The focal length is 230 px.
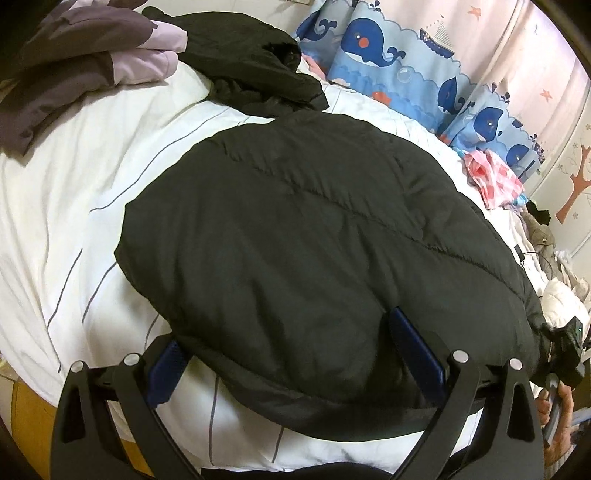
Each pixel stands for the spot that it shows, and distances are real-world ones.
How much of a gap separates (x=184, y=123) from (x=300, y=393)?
0.39m

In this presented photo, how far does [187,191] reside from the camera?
11.6 cm

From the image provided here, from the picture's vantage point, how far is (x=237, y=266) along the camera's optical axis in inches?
3.97

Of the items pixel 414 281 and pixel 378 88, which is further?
pixel 378 88

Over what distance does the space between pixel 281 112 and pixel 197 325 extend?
1.688 feet

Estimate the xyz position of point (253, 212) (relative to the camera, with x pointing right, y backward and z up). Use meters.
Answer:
(-0.022, -0.120, 0.018)

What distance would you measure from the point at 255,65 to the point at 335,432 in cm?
56.1

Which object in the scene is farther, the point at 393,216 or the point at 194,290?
the point at 393,216

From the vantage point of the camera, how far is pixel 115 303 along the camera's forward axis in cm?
11.2

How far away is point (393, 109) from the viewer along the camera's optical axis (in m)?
0.90

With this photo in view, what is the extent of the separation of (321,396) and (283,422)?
2.4 cm

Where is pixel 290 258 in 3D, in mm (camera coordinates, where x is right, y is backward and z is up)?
(-2, -110, -6)

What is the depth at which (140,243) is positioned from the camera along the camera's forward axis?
9.3 centimetres

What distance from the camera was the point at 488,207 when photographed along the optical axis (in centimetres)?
69.4

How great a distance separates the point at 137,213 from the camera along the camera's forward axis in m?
0.10

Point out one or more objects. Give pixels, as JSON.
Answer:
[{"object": "black padded jacket", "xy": [318, 236]}, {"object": "white striped bed", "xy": [74, 185]}]

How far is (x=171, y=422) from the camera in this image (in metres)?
0.10

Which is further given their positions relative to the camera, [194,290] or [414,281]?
[414,281]
